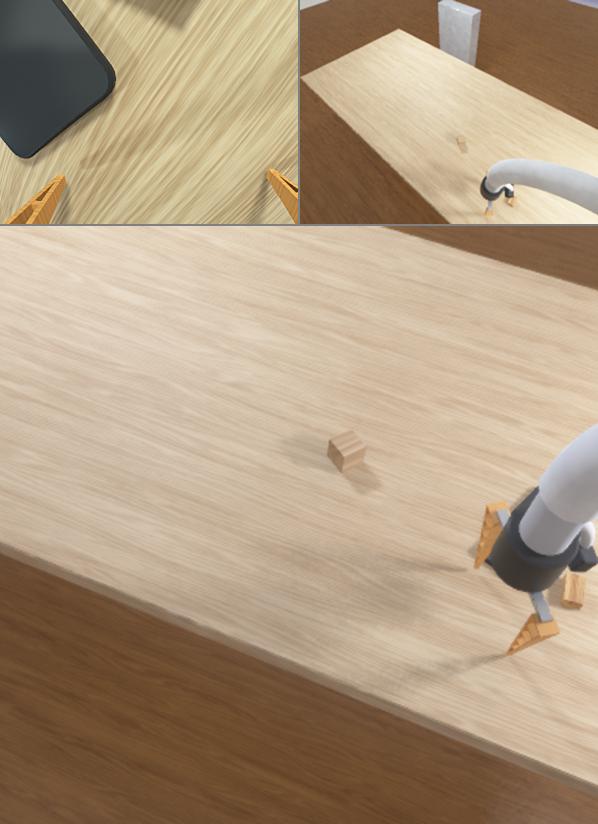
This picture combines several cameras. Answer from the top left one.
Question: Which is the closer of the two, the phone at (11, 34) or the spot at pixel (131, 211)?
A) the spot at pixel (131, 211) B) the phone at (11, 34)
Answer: B

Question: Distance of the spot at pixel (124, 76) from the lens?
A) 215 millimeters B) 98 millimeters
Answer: B

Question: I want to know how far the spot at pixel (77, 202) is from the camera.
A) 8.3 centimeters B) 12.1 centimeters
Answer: B

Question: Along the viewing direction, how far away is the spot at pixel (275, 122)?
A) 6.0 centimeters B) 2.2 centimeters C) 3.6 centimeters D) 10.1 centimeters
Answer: D

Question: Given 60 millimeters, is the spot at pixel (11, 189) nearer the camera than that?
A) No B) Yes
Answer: A

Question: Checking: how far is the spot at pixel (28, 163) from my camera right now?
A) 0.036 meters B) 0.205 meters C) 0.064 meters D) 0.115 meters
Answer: D

